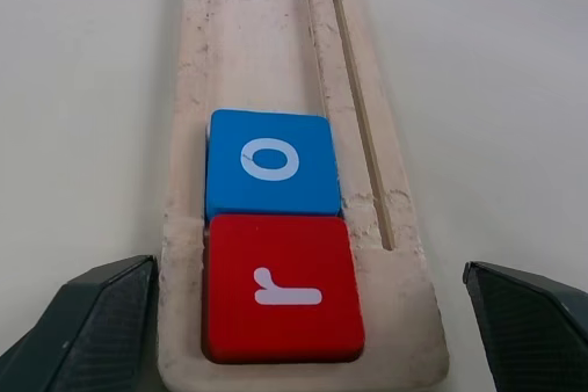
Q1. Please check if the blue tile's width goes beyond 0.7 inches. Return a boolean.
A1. true

